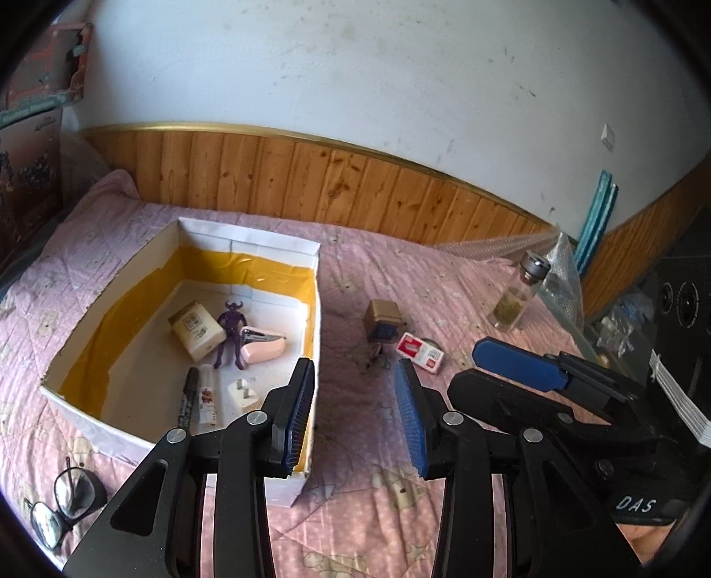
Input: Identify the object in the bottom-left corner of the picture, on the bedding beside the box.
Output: It is a pair of glasses with dark frames.
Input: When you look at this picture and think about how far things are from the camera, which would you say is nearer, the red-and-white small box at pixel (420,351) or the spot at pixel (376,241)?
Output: the red-and-white small box at pixel (420,351)
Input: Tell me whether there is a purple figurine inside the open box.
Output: Yes, a purple figurine is lying inside the open box.
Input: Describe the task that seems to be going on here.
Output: Small items seem to be getting sorted into or out of an open white box with a gripper.
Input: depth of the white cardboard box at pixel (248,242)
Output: 14.2 inches
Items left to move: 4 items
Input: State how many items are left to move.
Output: 4 items
